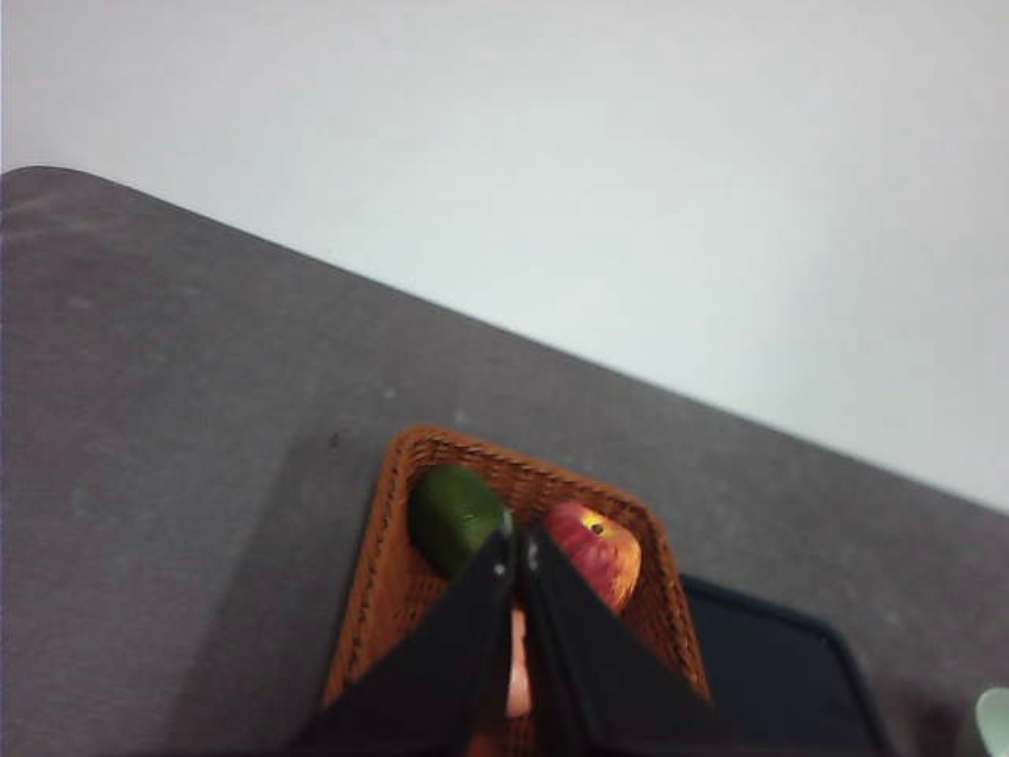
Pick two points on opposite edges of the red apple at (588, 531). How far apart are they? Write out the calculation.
Physical span ~ 6.4 cm
Opposite edges: (564, 502), (633, 586)
Apparent span = sqrt((633 - 564)**2 + (586 - 502)**2) = 109 px
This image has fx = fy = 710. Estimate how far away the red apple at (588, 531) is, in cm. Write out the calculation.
Depth = focal length * physical span / apparent span = 710 * 6.4 / 109 = 41.7 cm
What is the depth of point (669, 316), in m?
0.787
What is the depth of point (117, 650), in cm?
34.3
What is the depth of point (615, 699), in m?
0.076
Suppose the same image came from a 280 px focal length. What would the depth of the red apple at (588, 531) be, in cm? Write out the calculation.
Depth = focal length * physical span / apparent span = 280 * 6.4 / 109 = 16.4 cm
